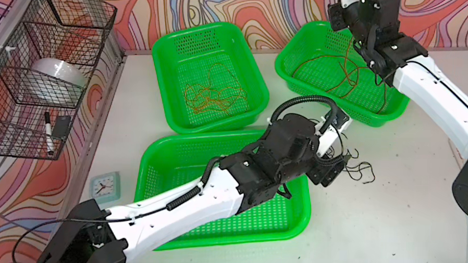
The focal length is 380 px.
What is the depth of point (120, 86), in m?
1.149
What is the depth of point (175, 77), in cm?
116.7
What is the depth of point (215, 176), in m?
0.552
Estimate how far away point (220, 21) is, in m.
1.194
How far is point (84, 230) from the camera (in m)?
0.467
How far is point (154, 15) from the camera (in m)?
1.172
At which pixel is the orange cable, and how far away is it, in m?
(222, 91), 1.117 m
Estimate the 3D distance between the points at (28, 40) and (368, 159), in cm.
82.3
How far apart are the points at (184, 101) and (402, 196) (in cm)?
63.6
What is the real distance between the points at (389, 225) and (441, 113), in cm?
41.6
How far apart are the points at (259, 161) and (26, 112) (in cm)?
49.8
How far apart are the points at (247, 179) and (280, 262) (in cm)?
36.1
